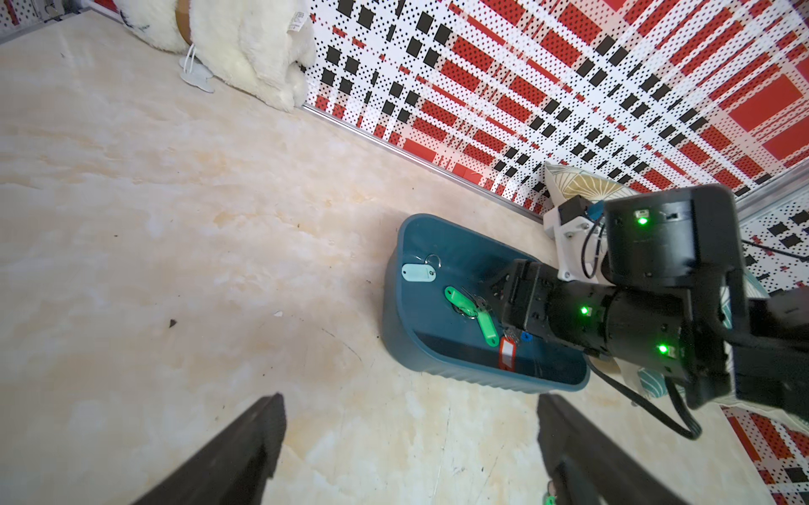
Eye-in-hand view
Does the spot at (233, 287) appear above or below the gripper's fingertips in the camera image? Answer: In the camera image, the spot at (233, 287) is above the gripper's fingertips.
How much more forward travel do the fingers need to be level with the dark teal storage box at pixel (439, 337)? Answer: Approx. 18.6 cm.
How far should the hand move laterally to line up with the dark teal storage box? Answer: About 3.6 cm to the right, I think.
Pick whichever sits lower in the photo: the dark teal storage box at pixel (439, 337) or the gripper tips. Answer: In the photo, the gripper tips appear lower than the dark teal storage box at pixel (439, 337).
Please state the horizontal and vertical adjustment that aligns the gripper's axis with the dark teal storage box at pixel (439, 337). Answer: It's 3.6 cm to the right and 14.4 cm down.
